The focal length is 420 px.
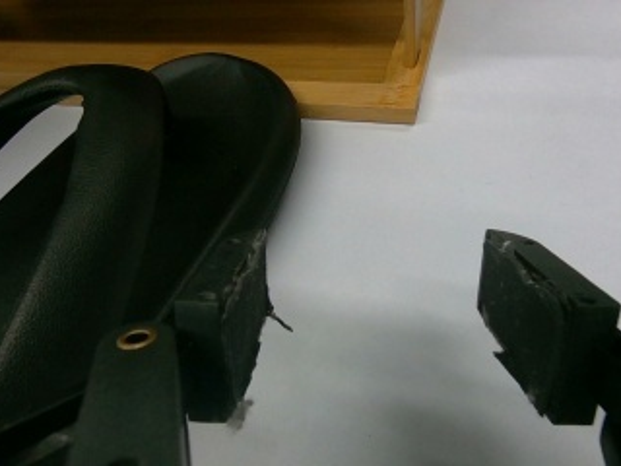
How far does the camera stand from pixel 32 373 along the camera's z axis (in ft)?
0.299

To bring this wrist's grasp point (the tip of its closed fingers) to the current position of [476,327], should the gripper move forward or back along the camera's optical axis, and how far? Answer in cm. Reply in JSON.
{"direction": "forward", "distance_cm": 2.5}

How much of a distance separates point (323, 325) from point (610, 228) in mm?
113

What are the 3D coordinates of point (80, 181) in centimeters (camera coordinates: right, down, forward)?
(-6.5, -1.5, 12.4)

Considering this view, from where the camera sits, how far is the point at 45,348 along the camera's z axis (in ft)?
0.345

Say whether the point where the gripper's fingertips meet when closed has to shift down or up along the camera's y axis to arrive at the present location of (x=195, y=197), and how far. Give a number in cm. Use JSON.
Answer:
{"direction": "up", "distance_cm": 2.1}

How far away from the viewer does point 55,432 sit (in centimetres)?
6.3

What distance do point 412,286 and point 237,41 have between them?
209 millimetres

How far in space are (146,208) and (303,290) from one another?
0.202 ft

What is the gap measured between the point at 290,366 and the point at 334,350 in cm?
1.6

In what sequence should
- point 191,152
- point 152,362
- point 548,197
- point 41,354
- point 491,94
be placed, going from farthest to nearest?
point 491,94
point 191,152
point 548,197
point 41,354
point 152,362

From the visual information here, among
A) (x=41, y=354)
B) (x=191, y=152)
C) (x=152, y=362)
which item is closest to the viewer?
(x=152, y=362)

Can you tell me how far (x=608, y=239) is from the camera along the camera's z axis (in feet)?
0.483

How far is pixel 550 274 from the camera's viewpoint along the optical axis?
0.074m

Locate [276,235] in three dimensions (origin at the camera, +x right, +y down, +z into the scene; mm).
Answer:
(-14, 1, 177)

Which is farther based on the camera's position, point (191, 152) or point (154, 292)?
point (191, 152)

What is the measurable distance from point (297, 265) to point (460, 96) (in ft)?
0.412

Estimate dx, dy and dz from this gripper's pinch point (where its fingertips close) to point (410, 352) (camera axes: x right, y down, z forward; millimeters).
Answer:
(17, 33, 24)

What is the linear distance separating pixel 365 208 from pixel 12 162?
0.203 m

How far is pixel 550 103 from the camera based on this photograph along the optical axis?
19.7 cm

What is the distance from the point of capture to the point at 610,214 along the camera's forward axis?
0.503 ft

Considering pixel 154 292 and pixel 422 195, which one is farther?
pixel 422 195

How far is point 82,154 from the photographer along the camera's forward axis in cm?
12.9

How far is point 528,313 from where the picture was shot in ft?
0.248

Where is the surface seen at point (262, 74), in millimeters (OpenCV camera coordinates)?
(-23, -78, 208)

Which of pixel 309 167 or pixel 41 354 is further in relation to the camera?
pixel 309 167

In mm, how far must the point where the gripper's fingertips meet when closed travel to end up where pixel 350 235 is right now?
58
